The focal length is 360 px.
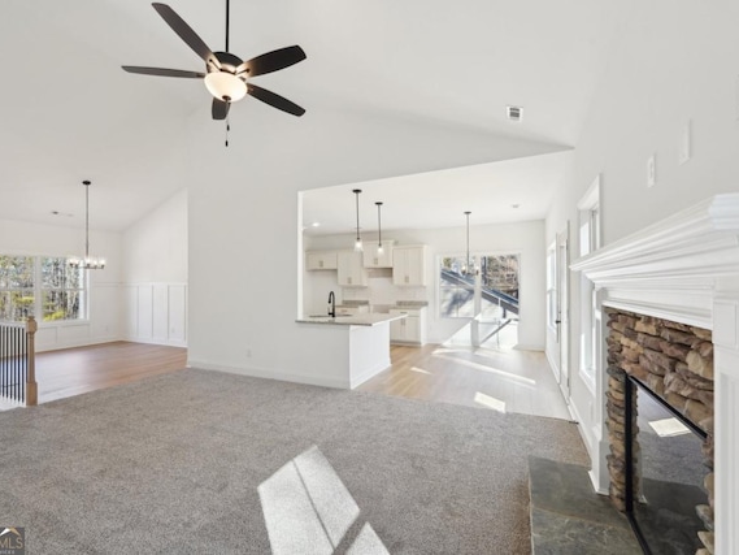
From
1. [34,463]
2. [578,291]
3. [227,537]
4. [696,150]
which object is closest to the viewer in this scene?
[696,150]

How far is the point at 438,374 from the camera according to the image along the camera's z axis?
17.1 feet

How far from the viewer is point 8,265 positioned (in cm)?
693

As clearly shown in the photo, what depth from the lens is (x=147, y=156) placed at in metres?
6.17

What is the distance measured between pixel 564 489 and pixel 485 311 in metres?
5.92

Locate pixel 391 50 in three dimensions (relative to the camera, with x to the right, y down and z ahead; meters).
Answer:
(0.16, -1.71, 2.72)

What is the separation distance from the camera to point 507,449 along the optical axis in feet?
9.51

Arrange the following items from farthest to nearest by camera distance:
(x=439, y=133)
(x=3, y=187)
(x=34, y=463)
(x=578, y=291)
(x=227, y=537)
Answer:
(x=3, y=187)
(x=439, y=133)
(x=578, y=291)
(x=34, y=463)
(x=227, y=537)

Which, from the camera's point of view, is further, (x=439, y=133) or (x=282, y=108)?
(x=439, y=133)

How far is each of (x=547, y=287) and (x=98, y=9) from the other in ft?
24.4

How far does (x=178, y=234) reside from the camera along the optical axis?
26.3 feet

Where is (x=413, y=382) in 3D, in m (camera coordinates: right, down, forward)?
(0.58, 1.40, 4.81)

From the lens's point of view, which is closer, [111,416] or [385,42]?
[385,42]

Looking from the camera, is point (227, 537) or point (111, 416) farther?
point (111, 416)

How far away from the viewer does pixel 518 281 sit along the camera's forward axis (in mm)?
7403

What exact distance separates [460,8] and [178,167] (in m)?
6.35

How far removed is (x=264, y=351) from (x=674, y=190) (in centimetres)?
464

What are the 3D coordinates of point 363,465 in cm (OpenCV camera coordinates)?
(-5, 137, 262)

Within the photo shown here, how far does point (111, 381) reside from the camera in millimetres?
4861

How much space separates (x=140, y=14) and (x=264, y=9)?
1.71 m

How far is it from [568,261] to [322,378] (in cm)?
319

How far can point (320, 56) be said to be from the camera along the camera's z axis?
3215mm

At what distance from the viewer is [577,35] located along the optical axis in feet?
7.20
